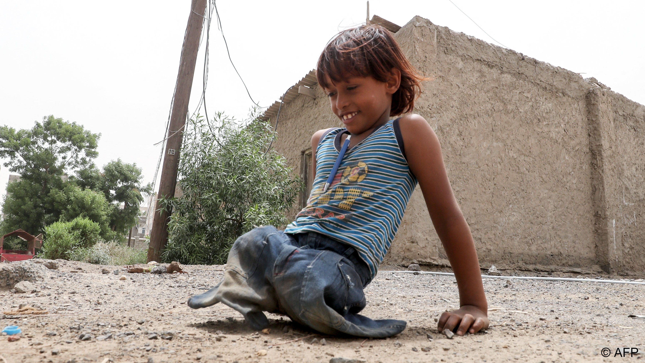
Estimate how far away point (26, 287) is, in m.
2.357
